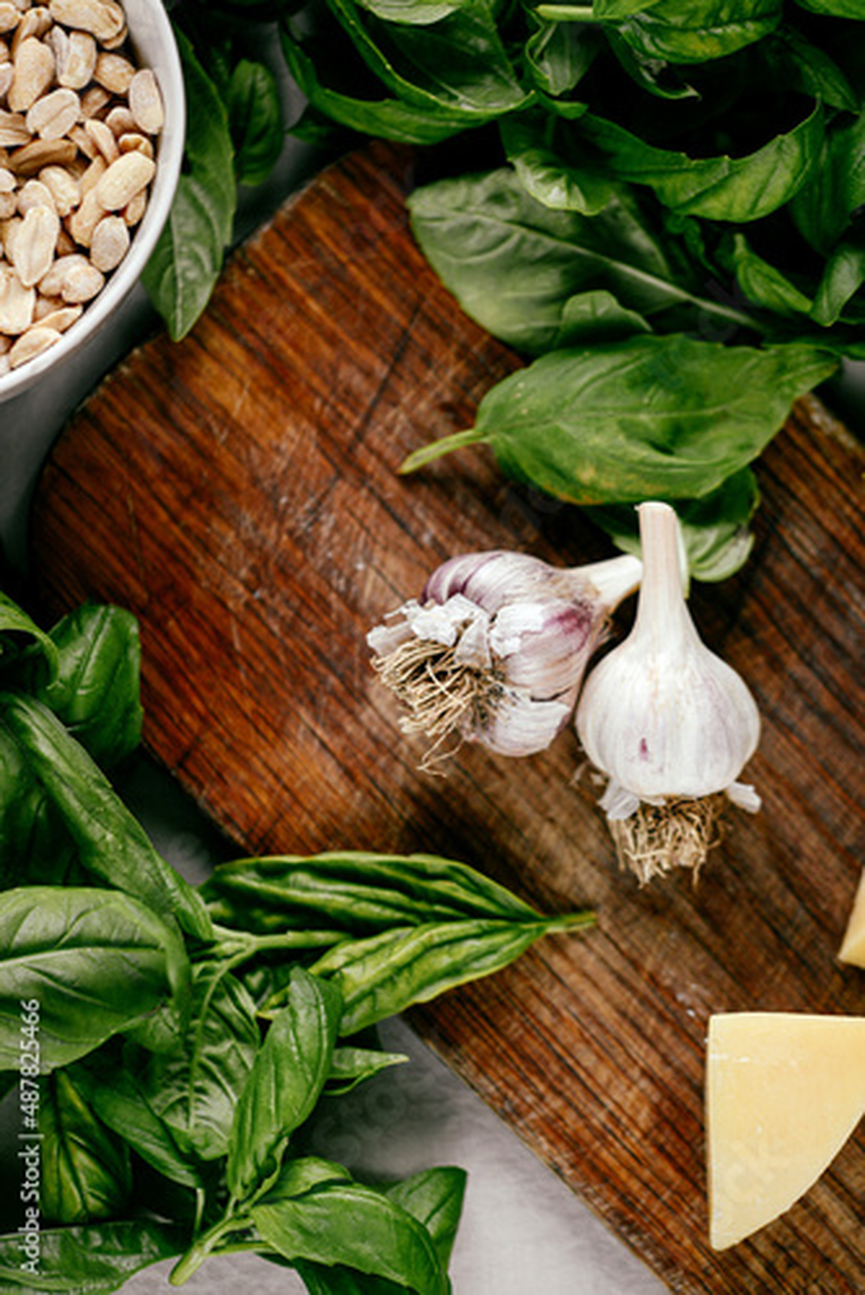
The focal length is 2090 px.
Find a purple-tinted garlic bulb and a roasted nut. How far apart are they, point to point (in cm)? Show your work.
Purple-tinted garlic bulb: pixel (498, 648), depth ≈ 47.5 cm
Roasted nut: pixel (34, 244), depth ≈ 45.7 cm
Offset across the image ≈ 13.5 cm
Depth offset = 47.5 - 45.7 = 1.8 cm
Total distance = sqrt(offset across the image^2 + depth offset^2) = sqrt(13.5^2 + 1.8^2) = 13.6 cm
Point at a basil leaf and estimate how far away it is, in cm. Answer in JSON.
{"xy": [638, 418], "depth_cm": 48.1}
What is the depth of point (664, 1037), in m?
0.504
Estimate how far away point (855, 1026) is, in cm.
49.3
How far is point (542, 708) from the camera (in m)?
0.480
